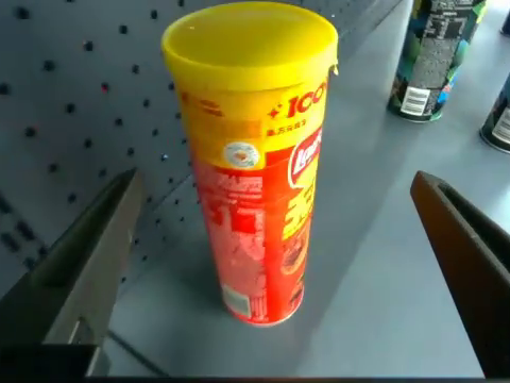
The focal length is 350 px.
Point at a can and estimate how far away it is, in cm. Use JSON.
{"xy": [443, 19], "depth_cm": 35.0}
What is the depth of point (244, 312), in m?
0.254
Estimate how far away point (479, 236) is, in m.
0.096
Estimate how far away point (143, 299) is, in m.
0.291
